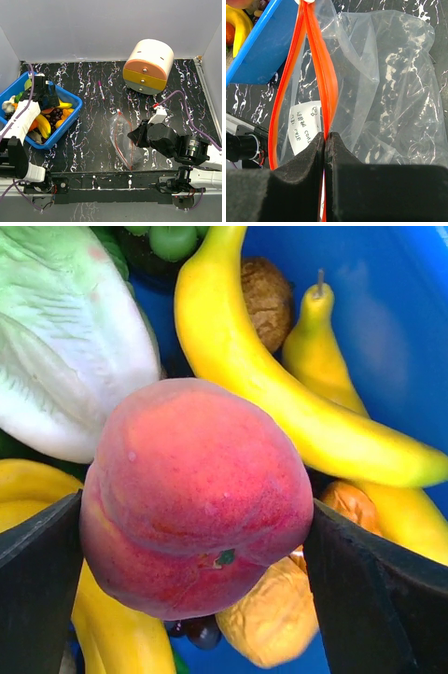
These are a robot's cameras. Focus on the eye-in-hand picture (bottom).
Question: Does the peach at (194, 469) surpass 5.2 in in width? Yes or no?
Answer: No

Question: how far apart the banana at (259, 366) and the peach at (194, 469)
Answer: Roughly 8.8 cm

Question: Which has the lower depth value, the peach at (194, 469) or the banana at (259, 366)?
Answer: The peach

